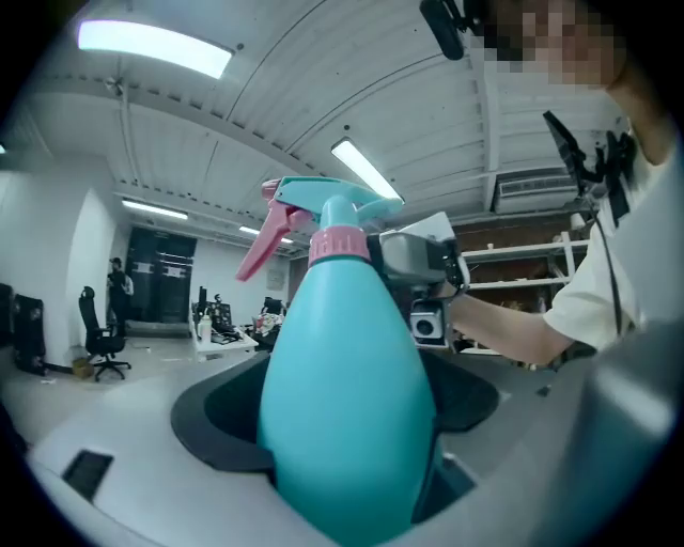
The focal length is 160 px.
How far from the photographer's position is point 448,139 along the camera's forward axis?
1315 millimetres

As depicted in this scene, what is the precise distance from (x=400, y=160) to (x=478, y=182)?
1.35 m

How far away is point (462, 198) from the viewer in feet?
7.67

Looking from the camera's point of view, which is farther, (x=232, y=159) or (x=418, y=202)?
(x=418, y=202)

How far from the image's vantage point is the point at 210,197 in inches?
95.45

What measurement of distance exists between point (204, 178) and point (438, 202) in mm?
4070

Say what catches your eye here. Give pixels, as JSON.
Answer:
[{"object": "pink trigger", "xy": [263, 245]}]

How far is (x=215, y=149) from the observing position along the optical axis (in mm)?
1434

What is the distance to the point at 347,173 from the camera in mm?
2128

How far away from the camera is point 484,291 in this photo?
216.4 centimetres

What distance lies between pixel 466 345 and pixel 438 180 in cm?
251.1

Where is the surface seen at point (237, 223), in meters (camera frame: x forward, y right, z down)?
(3.166, -2.290, -1.100)

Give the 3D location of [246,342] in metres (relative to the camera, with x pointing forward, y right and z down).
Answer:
(1.578, -1.054, 0.776)

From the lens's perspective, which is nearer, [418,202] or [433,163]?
[433,163]

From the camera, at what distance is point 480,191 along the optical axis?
6.701 ft

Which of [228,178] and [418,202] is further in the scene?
[418,202]

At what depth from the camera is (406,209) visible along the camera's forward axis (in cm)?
302.5

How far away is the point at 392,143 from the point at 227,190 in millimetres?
2733
